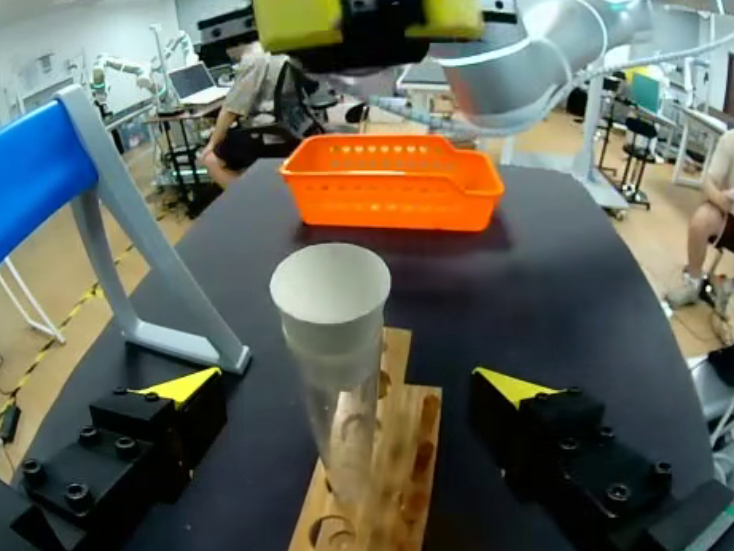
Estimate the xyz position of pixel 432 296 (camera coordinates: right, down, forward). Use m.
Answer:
(0.070, 0.024, 0.360)

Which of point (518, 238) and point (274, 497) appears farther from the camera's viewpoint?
point (518, 238)

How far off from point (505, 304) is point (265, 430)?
26.8 centimetres

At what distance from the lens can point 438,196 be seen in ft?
1.33

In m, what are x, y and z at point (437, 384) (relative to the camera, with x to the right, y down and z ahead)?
(0.062, 0.095, 0.280)

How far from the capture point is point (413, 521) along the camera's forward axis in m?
0.18

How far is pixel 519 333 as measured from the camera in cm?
31.4

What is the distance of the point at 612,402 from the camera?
9.38 inches

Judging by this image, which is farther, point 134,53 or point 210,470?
point 134,53

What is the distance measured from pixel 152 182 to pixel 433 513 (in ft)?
11.15

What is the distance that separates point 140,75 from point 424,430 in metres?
2.82

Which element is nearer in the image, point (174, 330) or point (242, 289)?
point (174, 330)

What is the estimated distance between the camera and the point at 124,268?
1.68 m

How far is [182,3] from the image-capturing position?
148.44 inches

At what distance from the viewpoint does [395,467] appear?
0.21 metres

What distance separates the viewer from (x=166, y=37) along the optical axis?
391.6 cm

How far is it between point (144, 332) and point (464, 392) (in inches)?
13.00

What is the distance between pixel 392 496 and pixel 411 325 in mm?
172

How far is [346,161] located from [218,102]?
1.57m

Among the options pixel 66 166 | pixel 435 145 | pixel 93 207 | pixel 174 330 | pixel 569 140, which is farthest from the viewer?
pixel 569 140

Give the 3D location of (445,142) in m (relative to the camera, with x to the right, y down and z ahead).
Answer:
(0.125, -0.206, 0.492)

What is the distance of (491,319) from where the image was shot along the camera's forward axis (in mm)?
331

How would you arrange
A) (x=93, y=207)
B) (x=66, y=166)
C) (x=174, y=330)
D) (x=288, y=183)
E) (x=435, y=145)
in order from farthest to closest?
(x=435, y=145)
(x=288, y=183)
(x=174, y=330)
(x=93, y=207)
(x=66, y=166)
